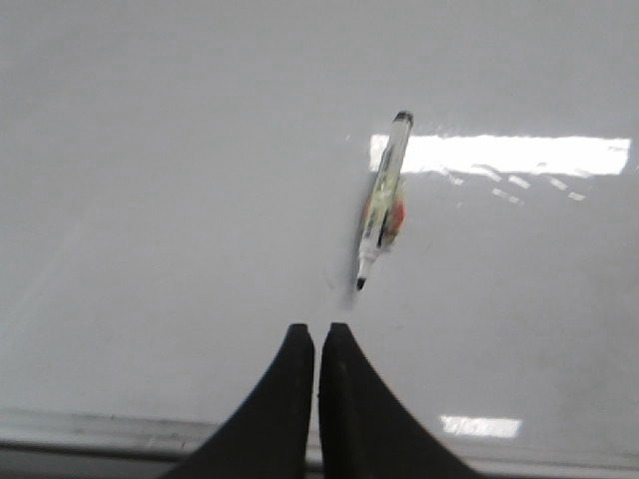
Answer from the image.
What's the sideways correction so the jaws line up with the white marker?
Right 5.3 cm.
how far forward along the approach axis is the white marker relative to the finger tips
25.1 cm.
